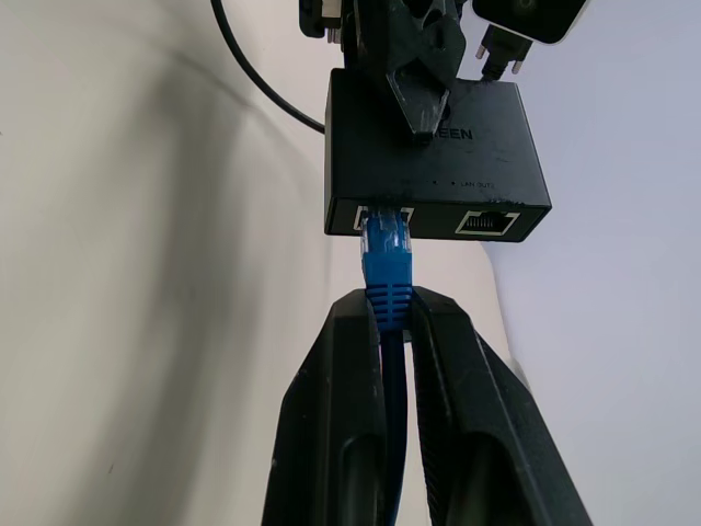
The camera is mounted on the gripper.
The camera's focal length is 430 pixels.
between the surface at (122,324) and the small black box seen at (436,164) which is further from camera surface at (122,324)
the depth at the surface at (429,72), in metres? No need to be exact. 0.12
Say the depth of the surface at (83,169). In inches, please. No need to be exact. 6
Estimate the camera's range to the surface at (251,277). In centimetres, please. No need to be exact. 22
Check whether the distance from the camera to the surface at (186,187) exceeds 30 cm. No.
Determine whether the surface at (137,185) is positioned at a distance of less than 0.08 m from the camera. No.
